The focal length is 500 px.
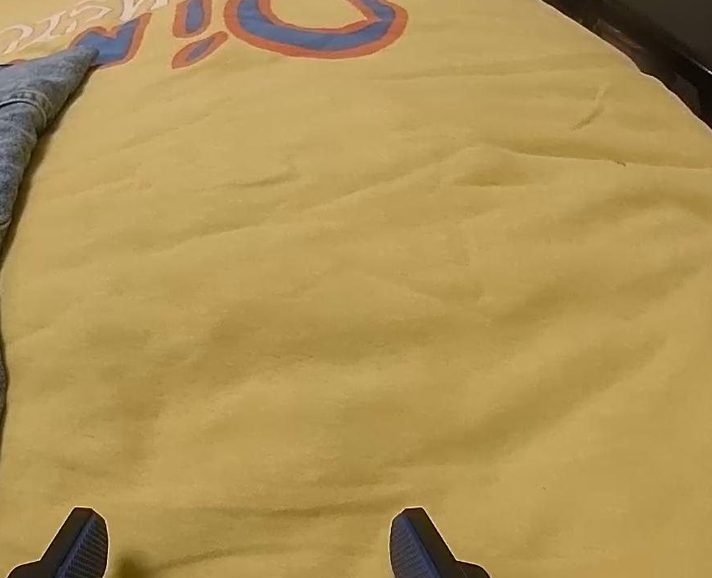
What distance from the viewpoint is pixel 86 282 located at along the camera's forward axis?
0.161 metres

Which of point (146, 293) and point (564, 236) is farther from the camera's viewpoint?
point (564, 236)

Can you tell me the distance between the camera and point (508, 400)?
0.461 feet

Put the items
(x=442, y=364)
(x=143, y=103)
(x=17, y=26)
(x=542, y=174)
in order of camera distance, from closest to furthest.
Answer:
(x=442, y=364)
(x=542, y=174)
(x=143, y=103)
(x=17, y=26)

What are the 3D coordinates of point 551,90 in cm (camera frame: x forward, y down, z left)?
(26.3, -11.9, -11.8)

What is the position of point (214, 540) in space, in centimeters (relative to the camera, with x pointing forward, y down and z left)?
(11.4, 6.5, 3.5)

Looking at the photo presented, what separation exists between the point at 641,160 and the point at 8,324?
0.980ft

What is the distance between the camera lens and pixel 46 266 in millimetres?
166

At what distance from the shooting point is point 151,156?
8.08 inches

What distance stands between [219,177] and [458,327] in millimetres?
110

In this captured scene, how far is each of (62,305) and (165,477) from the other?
77 mm

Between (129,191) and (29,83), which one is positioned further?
(29,83)

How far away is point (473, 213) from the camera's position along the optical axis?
186mm

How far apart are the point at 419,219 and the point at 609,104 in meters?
0.182

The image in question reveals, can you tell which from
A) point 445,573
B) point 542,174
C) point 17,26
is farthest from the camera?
point 17,26

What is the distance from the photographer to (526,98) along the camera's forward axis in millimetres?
251

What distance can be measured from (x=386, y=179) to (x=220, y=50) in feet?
0.528

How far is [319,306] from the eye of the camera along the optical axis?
0.515 ft

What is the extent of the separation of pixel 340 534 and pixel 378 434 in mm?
29

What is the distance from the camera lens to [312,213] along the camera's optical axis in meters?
0.181

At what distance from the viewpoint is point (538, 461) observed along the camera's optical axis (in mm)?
129

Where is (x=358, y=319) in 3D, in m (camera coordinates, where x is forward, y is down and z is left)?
(0.155, 0.009, -0.001)
